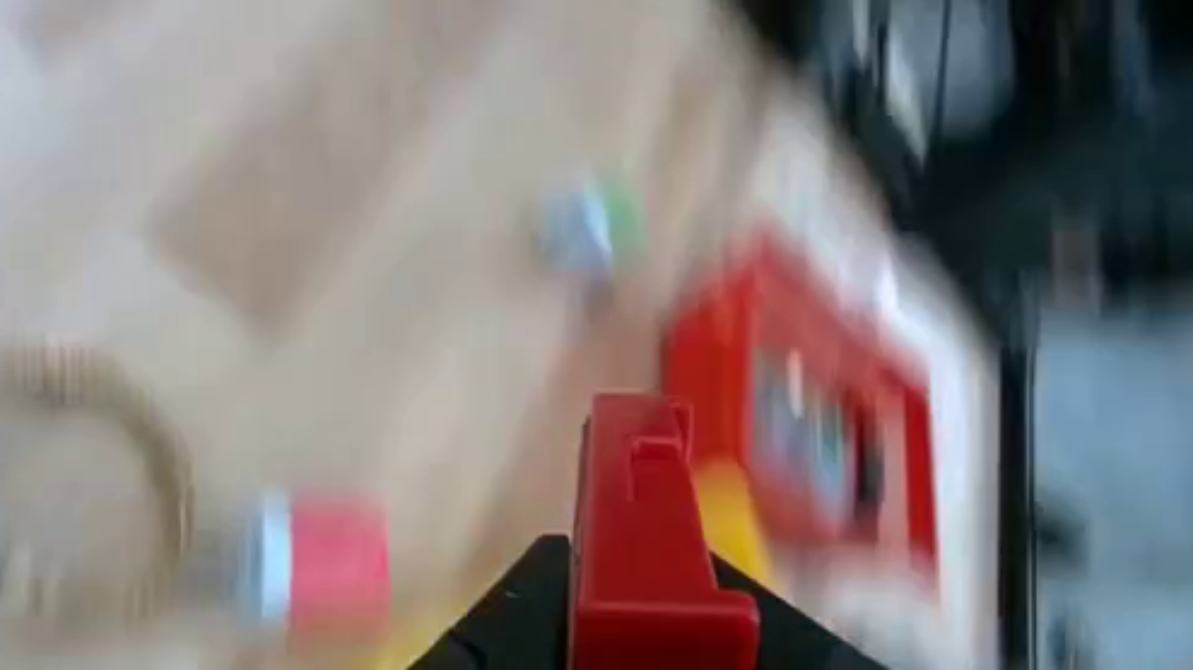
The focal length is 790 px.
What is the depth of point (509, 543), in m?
0.27
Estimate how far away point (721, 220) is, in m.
0.41
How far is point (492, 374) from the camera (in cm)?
28.4
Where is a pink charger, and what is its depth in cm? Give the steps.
Position in the image: (316, 557)
Opposite edges: (247, 562), (389, 562)
Span in the image = 389 - 247 = 142 px
Physical span: about 3.6 cm
Depth = focal length * physical span / span in the image = 790 * 3.6 / 142 = 20.0 cm
